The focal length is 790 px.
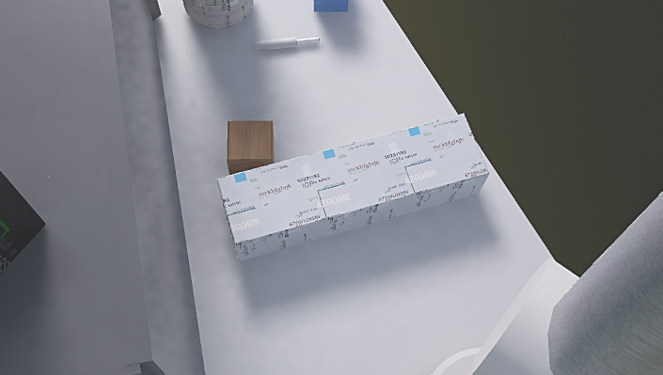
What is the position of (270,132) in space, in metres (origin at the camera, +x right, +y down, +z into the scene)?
(-0.041, -0.037, 0.530)

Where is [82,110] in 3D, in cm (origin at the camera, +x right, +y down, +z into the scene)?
(-10.2, -3.2, 32.5)

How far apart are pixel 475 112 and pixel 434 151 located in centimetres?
55.2

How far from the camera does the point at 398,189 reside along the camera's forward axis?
1.678ft

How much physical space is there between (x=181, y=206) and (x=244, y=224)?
0.064m

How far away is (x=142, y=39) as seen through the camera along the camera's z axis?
47.5cm

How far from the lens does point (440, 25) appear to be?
3.480 feet

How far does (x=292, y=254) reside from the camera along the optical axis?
52.9 cm

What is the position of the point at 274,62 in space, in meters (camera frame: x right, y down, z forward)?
(-0.043, -0.093, 0.586)

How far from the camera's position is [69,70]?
33.2 centimetres

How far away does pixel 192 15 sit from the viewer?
0.587 meters

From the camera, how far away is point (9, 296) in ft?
0.965

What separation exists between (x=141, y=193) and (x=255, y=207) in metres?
0.167

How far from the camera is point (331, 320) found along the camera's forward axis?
51.2 centimetres

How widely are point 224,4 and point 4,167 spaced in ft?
0.935

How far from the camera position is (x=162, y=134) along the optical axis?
19.42 inches
